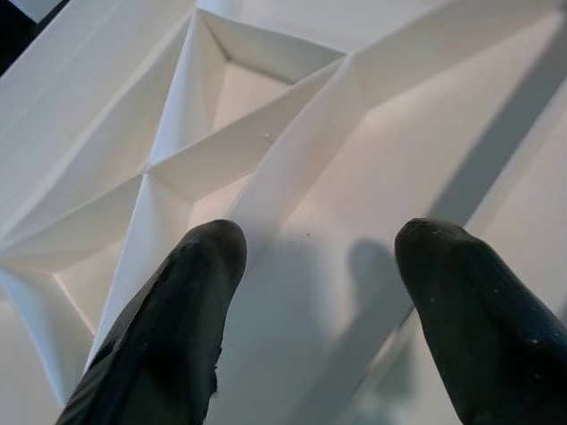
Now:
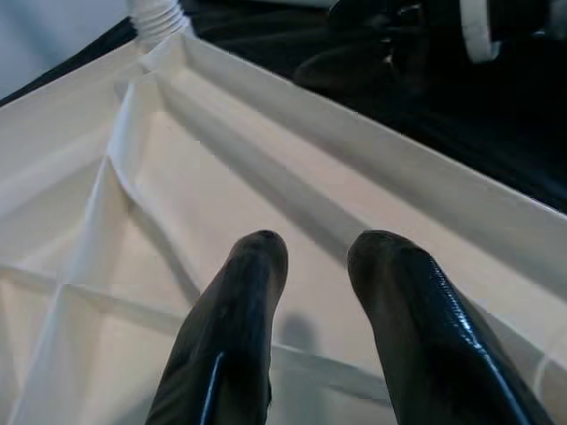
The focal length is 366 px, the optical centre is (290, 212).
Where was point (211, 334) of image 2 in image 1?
on the gripper
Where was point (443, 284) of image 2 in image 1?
on the gripper
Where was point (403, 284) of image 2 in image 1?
on the gripper
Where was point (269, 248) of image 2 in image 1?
on the gripper
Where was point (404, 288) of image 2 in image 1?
on the gripper
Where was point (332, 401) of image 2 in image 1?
out of view
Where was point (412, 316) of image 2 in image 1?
on the gripper
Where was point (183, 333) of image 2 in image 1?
on the gripper
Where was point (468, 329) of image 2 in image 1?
on the gripper
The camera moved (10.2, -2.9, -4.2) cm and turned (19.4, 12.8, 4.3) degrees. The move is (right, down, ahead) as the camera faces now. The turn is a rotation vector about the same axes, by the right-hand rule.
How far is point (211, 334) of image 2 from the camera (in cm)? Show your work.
Same point in image 1: it moves with the camera, so can't triangulate
Estimated depth ~ 6.0 cm
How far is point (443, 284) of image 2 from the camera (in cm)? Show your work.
Same point in image 1: it moves with the camera, so can't triangulate
Estimated depth ~ 6.7 cm
